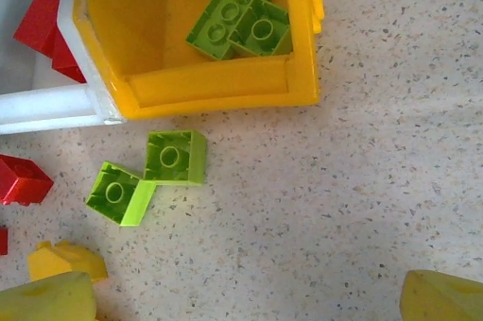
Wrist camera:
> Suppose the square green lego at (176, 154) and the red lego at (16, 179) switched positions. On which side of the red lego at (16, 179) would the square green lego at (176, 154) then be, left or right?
Left.
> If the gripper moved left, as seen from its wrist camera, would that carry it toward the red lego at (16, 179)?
Yes.
